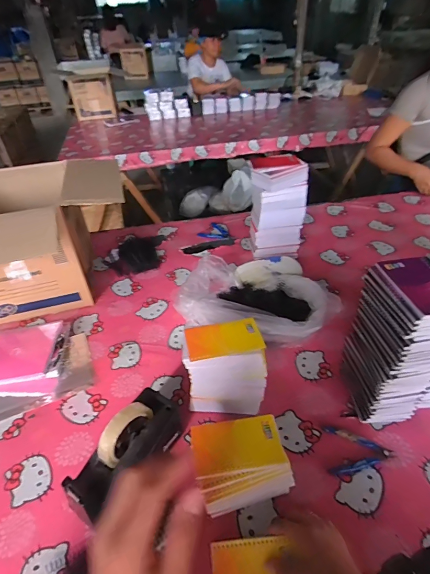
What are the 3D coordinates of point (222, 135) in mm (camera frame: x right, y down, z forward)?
(46, -978, 2258)

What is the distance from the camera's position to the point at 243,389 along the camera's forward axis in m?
0.633

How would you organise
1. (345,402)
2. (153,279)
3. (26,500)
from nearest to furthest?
1. (26,500)
2. (345,402)
3. (153,279)

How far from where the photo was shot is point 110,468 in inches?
21.43

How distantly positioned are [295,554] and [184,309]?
51.7cm

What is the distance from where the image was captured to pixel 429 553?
19.86 inches

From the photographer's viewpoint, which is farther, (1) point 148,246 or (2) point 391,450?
(1) point 148,246

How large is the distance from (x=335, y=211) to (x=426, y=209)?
14.39 inches

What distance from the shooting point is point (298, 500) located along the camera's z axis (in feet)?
1.821

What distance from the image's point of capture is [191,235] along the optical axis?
4.053 feet

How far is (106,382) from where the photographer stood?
75.9 centimetres

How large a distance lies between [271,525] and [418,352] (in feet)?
1.133

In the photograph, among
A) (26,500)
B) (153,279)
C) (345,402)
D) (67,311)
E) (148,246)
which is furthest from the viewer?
(148,246)

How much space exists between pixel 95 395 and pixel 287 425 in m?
0.398

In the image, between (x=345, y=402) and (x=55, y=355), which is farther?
(x=55, y=355)

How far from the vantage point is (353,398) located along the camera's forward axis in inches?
27.28

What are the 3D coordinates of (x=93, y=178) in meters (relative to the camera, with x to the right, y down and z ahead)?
(-0.313, -0.281, 0.900)

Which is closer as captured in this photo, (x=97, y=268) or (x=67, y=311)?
(x=67, y=311)

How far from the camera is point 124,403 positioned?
0.720m

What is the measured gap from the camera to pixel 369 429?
2.142ft

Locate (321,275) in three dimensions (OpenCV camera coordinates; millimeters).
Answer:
(316, -33, 1035)

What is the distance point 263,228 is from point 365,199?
0.622 m

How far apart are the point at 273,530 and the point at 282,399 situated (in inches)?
9.13
